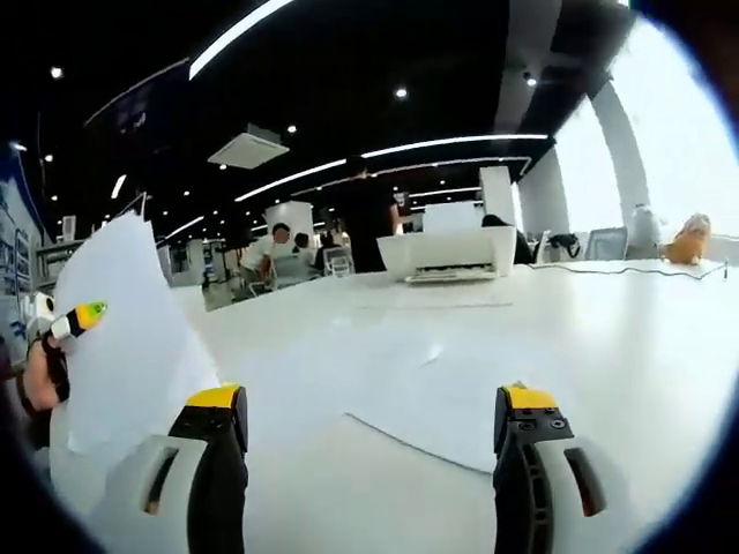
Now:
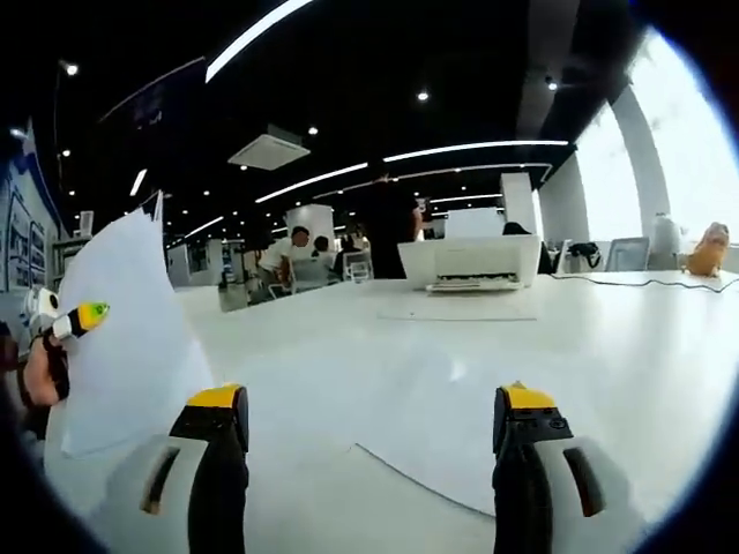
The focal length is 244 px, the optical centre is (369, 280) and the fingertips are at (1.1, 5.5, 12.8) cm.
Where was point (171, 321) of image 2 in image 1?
[168, 319]
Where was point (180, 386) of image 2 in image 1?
[180, 380]
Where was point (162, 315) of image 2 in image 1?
[159, 313]
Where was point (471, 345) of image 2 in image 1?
[452, 332]
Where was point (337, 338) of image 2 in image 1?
[324, 328]
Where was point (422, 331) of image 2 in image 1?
[404, 321]
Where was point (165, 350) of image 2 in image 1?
[164, 347]
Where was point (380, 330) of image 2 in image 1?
[364, 322]
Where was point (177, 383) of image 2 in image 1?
[177, 378]
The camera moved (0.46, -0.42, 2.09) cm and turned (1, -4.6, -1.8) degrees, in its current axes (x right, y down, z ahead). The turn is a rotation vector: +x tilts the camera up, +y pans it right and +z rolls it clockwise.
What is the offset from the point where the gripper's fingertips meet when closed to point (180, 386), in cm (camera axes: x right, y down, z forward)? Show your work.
In image 1: (180, 380)
Lens distortion: large, but it has little effect on this depth
Without the rotation = (180, 380) rotated by (-1, 4.6, 1.8) degrees = (206, 374)
Parallax in x = 206 - 180 = 26 px
Pixels from centre = 206 - 369 = -163 px
Depth = (focal length * move right - pixels from centre * move ahead) / parallax = (244 * 0.46 - (-163) * 2.09) / 26 = (112.24 - (-340.67)) / 26 = 452.91 / 26 = 17.4 cm
Right of the camera ~ -19.2 cm
Down from the camera ~ 10.7 cm
From the fingertips = (right, down, depth) - fingertips = (-19.2, 10.7, 17.4) - (1.1, 5.5, 12.8) = (-20.3, 5.2, 4.6) cm
Would closing now pinch that exact spot? no
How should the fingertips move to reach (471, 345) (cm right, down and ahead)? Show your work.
In image 1: (452, 332)
Lens distortion: small
Without the rotation = (452, 332) rotated by (-1, 4.6, 1.8) degrees = (473, 341)
Parallax in y = 341 - 345 = -4 px, too small to triangulate
Depth by eye ~ 27.8 cm
Right of the camera ~ 12.7 cm
Down from the camera ~ 8.1 cm
From the fingertips = (right, down, depth) - fingertips = (12.7, 8.1, 27.8) - (1.1, 5.5, 12.8) = (11.6, 2.6, 15.0) cm
Would closing now pinch that exact spot? no
